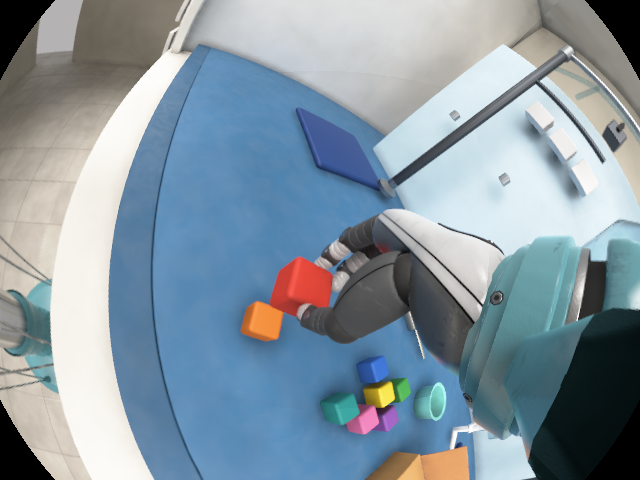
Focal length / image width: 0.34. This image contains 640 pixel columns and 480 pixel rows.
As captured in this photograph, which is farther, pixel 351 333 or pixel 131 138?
pixel 131 138

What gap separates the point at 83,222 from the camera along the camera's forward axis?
0.184 m

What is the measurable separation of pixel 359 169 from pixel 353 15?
0.759m

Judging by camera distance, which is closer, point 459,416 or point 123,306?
point 123,306

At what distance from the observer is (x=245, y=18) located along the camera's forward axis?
491 mm

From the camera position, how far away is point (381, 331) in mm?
408

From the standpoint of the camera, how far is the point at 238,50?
62.1cm

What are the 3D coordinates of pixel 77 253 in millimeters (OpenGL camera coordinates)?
(-347, -19, -165)

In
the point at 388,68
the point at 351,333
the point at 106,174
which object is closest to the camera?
the point at 351,333

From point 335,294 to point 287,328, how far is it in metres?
0.120

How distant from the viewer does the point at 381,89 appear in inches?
39.00

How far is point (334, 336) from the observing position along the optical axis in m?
0.102

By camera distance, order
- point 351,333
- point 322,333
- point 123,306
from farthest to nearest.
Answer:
point 123,306 > point 322,333 > point 351,333

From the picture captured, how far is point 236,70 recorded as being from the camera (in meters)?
0.564

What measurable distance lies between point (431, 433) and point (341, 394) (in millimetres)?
384

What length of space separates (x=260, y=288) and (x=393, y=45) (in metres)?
1.220

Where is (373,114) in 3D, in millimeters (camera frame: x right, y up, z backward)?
(335, 785, -1163)

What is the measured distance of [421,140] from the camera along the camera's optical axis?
768mm

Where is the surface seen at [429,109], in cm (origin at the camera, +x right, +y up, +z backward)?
(47.2, 56.3, -72.7)

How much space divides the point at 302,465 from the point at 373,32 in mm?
1400

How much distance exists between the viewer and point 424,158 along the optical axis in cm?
58.5

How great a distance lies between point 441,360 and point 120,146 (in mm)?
527

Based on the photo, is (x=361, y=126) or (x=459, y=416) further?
(x=361, y=126)
